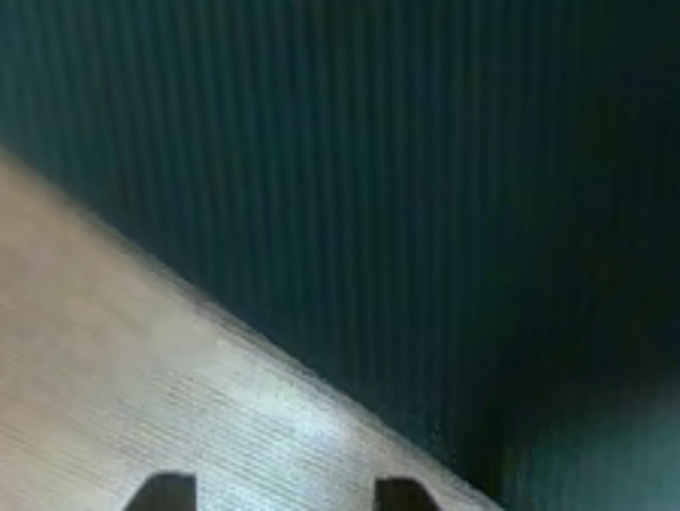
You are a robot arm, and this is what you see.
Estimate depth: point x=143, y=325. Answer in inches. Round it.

7 inches

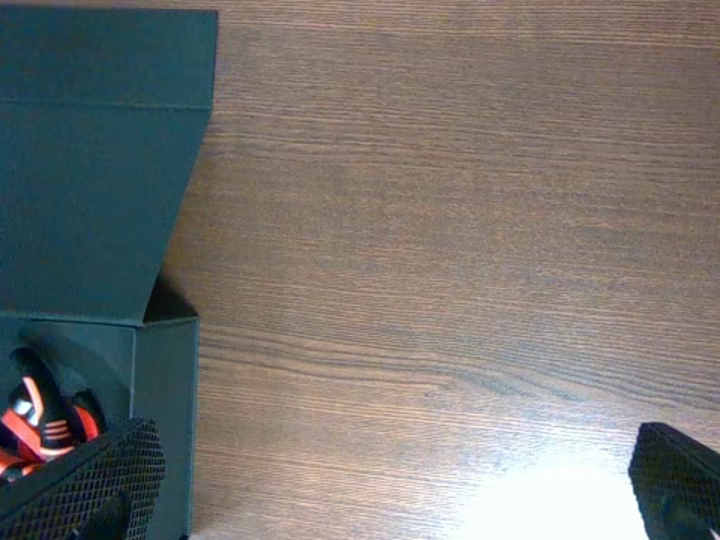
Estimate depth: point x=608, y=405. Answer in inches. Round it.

14 inches

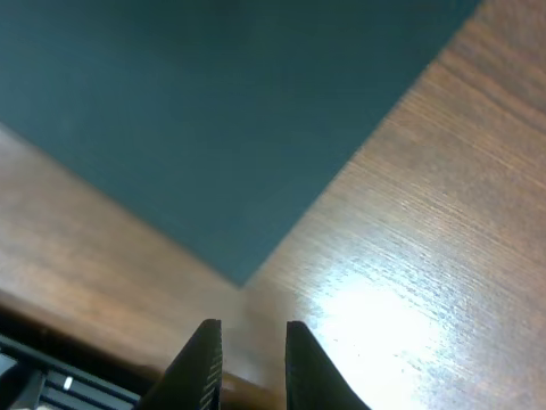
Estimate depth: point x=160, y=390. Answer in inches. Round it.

2 inches

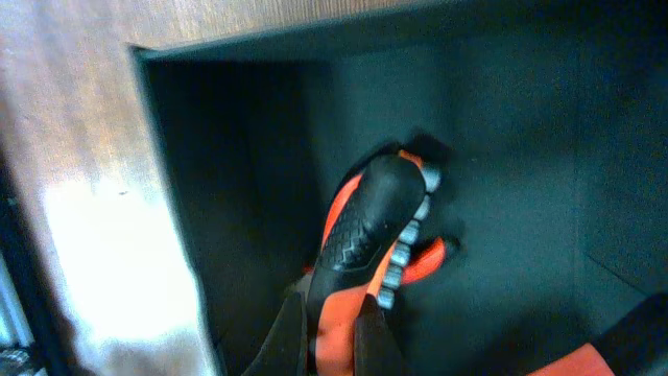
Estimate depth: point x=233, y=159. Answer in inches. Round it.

7 inches

